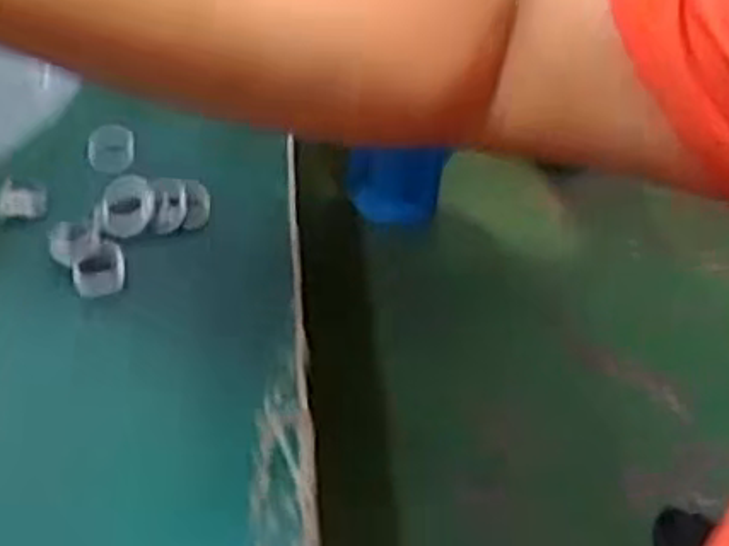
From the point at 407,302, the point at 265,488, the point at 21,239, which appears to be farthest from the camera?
the point at 407,302

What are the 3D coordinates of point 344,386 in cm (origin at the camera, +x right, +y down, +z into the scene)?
(-1.5, 8.2, 77.2)

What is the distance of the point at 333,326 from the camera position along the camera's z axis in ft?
2.507

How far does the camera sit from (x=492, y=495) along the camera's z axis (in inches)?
31.70

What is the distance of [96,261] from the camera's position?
423 millimetres

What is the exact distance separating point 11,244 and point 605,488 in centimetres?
54.5

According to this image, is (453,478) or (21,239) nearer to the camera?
(21,239)

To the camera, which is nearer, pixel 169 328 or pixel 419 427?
pixel 169 328

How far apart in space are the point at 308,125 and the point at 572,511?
57.2 centimetres

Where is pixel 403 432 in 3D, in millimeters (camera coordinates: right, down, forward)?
(29, 118, 792)

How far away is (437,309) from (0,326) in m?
0.412

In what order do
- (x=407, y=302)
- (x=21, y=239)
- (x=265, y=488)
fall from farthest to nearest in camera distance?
(x=407, y=302) > (x=21, y=239) > (x=265, y=488)

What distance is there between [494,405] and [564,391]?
0.183ft

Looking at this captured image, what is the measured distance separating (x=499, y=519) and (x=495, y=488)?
0.022m

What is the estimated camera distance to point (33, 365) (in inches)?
16.87

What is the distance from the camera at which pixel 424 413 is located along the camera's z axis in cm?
79.6

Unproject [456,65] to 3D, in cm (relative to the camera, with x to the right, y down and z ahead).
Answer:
(2.7, -6.1, 30.7)

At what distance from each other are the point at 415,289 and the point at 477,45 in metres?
0.475

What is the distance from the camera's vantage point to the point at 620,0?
10.22 inches

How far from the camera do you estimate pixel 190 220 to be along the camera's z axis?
44.3 cm

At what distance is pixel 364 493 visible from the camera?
2.568 feet

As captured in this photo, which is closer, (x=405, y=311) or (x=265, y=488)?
(x=265, y=488)

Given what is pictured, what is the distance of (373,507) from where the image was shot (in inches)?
30.92
